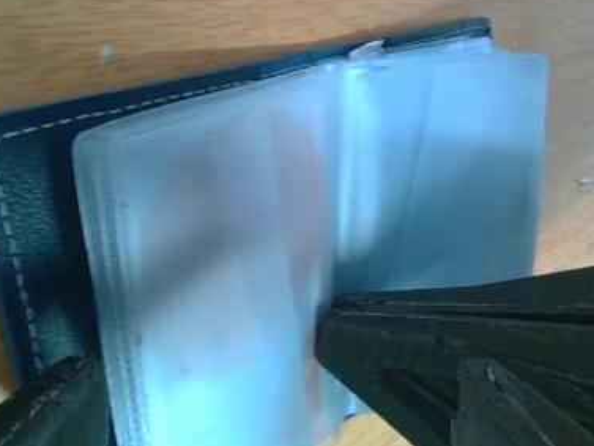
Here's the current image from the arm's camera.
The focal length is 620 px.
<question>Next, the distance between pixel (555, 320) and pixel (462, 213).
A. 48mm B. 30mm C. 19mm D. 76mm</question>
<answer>A. 48mm</answer>
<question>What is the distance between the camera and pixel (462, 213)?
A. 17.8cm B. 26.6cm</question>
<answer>A. 17.8cm</answer>
